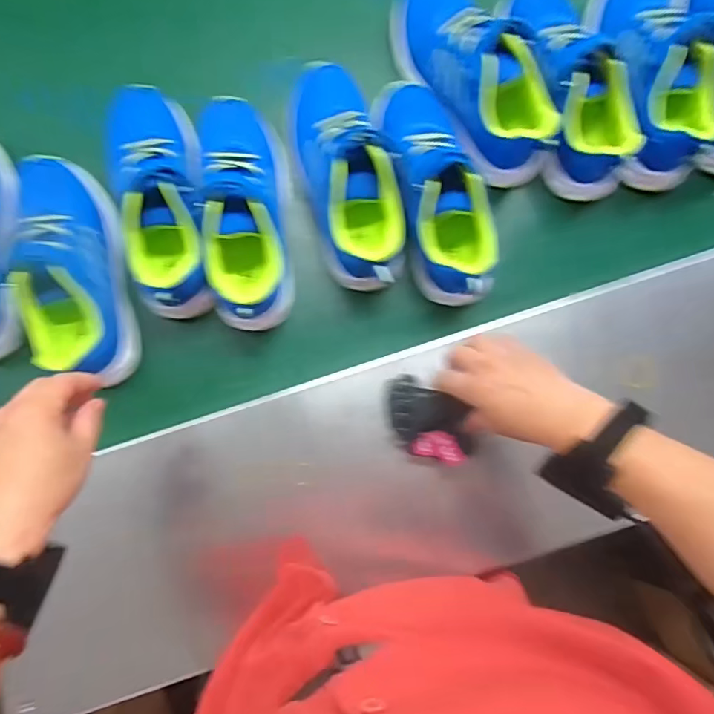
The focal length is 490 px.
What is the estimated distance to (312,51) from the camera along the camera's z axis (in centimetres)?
94.4

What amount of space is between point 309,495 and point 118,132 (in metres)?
0.439

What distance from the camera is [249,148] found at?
1.704 ft

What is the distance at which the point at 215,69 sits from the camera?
3.018ft

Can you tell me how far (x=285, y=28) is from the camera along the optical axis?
909 millimetres

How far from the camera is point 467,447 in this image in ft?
1.614

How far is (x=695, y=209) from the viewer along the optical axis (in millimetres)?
623

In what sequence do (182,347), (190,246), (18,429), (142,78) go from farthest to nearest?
(142,78)
(182,347)
(190,246)
(18,429)

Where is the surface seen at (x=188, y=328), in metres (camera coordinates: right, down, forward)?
(-0.184, -0.031, 0.526)

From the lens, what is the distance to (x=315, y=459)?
527 millimetres

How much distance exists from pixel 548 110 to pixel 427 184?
6.35 inches

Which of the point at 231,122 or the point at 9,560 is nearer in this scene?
the point at 9,560

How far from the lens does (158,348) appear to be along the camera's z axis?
1.718 feet

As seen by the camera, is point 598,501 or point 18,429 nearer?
point 18,429

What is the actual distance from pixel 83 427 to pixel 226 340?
21.3 cm

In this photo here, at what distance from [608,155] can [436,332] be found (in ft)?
0.793

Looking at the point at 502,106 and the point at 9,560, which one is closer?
the point at 9,560

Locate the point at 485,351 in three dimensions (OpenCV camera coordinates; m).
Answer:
(0.112, -0.004, 0.439)

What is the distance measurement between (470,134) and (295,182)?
19.8cm

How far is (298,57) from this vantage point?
0.937m

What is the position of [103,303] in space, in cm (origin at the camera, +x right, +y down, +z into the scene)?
(-25.1, -5.2, 47.5)

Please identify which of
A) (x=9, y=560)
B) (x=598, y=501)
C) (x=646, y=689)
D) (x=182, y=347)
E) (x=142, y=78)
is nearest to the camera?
(x=646, y=689)

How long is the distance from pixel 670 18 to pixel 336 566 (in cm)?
66.8
